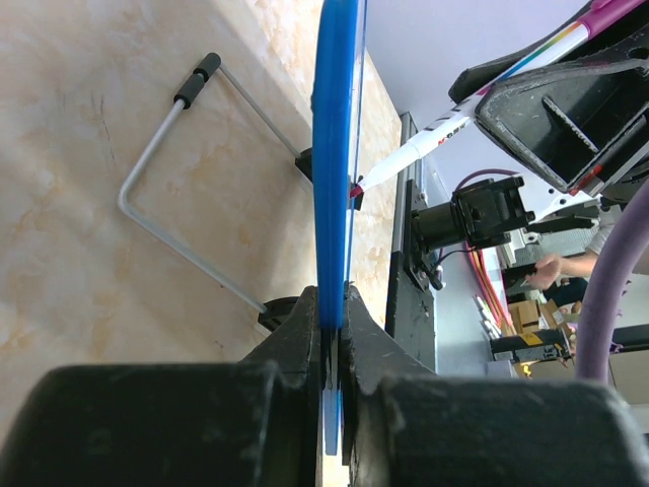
L/R offset to the marker at (598, 14) from the tips? Right: 4.7 inches.
How far ahead along the tool axis is the marker at (598, 14) from the TCP? 4.4 inches.
